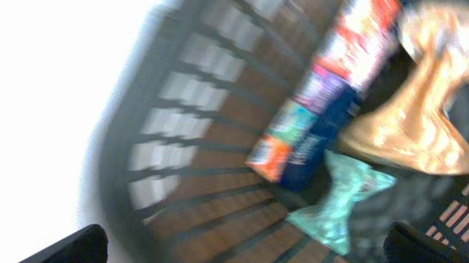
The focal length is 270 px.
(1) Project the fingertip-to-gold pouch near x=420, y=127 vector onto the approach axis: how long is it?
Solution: 201 mm.
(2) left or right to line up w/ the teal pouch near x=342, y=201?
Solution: Right.
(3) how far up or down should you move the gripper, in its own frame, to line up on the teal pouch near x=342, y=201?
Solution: 149 mm down.
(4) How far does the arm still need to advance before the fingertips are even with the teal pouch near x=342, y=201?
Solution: 212 mm.
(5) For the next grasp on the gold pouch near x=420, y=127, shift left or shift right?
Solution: Right.
